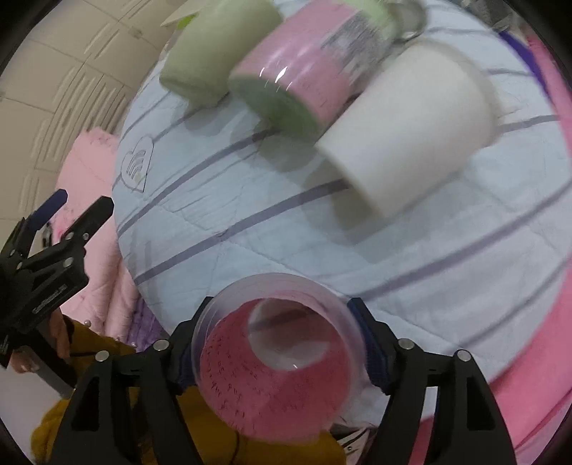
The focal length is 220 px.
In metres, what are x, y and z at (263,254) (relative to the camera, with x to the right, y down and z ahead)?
(-0.011, 0.006, 0.145)

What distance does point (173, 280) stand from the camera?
16.8 centimetres

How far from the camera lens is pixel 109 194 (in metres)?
0.525

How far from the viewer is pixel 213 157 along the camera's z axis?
6.33 inches

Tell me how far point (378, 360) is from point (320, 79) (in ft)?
0.429

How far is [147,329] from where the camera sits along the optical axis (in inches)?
24.81

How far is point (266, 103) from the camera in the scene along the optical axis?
109 mm

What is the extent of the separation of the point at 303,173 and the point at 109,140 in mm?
929

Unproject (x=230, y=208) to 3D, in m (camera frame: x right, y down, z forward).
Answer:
(-0.036, -0.026, 0.154)

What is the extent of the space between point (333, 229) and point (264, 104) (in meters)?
0.086

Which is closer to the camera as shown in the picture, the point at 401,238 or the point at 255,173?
the point at 401,238

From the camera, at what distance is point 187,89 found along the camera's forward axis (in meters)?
0.131

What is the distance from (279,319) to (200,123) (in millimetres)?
175

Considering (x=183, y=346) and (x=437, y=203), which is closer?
(x=183, y=346)

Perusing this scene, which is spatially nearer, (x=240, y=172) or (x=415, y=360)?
(x=415, y=360)

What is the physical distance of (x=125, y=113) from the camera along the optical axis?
1119 mm

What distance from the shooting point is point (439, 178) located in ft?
0.281

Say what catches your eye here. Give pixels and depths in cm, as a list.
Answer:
- pink cup (275, 361): 13.4 cm
- striped quilt (250, 236): 14.8 cm
